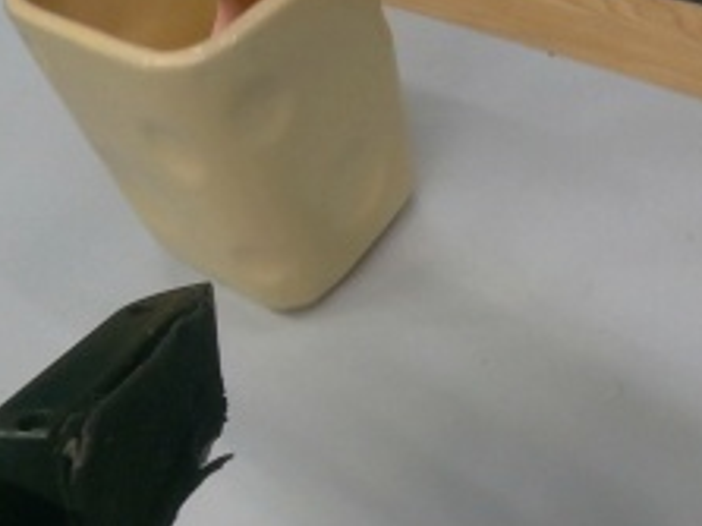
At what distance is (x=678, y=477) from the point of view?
0.609 feet

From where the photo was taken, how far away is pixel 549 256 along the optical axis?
0.798 ft

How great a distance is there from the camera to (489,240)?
25.3 cm

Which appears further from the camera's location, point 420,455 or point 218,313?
point 218,313

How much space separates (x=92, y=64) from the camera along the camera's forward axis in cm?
18.1

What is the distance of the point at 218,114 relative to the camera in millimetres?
177

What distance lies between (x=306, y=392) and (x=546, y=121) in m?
0.153

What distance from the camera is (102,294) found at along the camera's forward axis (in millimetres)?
275

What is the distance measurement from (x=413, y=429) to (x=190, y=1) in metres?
0.164

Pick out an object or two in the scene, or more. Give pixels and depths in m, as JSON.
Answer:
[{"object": "cup", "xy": [225, 111], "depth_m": 0.177}]

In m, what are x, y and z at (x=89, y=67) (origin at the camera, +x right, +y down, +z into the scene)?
(-0.065, -0.049, 0.183)

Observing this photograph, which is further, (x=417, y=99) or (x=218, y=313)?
(x=417, y=99)

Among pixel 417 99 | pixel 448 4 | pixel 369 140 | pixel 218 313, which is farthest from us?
pixel 448 4

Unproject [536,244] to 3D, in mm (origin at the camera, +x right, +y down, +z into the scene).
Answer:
(69, -7, 248)

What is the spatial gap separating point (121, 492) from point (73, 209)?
0.259m

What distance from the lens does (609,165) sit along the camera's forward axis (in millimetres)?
264

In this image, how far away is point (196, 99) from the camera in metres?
0.172

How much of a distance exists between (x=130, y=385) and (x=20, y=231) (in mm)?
262
